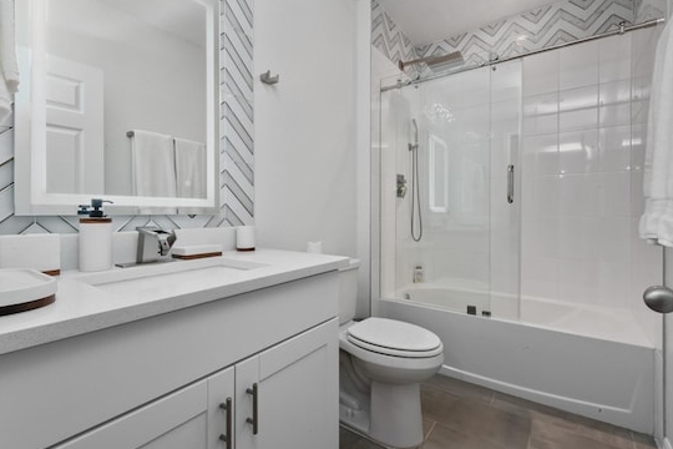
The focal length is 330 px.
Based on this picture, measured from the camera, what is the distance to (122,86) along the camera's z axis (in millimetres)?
1160

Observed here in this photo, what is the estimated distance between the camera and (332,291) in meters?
1.21

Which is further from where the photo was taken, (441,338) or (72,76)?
(441,338)

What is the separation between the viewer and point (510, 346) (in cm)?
188

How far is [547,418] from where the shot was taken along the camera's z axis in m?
1.67

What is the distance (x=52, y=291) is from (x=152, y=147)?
0.74 meters

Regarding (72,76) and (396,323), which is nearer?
(72,76)

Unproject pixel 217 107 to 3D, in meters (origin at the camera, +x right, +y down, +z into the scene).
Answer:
(-0.50, -0.49, 1.39)

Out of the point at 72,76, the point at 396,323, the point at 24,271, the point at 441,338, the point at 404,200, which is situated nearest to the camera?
the point at 24,271

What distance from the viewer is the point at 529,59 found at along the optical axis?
7.82 ft

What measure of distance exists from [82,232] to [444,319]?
1876 mm

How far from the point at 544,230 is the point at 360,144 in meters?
1.49

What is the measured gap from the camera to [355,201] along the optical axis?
228 cm

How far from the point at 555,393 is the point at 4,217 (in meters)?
2.38

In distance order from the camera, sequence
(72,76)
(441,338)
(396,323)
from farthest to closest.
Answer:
(441,338) → (396,323) → (72,76)

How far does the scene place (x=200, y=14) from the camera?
134 cm

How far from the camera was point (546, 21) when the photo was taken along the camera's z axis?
2.36m

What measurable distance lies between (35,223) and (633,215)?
297 centimetres

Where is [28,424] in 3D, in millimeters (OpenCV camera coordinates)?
(-470, 304, 539)

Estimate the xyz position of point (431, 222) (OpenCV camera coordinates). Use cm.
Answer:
(70, -2, 243)

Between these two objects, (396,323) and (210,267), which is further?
(396,323)

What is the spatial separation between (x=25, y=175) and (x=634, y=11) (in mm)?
3294

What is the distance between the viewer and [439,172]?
2.37m
